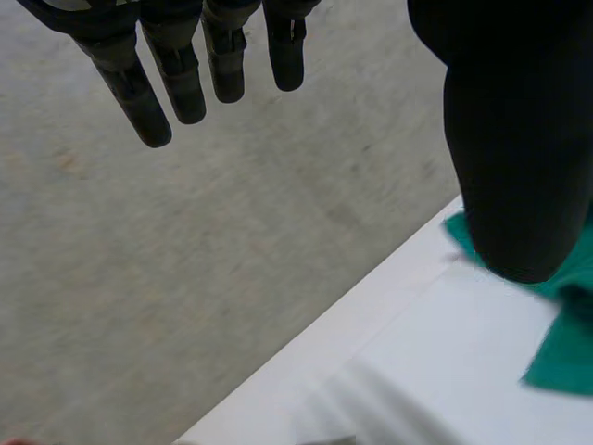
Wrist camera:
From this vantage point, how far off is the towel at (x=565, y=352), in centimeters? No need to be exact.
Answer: Roughly 24 cm from the viewpoint.
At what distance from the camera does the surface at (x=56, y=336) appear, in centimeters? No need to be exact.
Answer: Somewhere near 49 cm.
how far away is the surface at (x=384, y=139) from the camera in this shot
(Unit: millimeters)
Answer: The surface at (x=384, y=139) sits about 622 mm away.
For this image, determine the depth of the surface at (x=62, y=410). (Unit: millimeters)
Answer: I'd estimate 486 mm.
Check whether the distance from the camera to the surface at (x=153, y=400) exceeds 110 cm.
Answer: No
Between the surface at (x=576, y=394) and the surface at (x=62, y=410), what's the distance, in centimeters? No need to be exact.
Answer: Roughly 57 cm in a straight line.
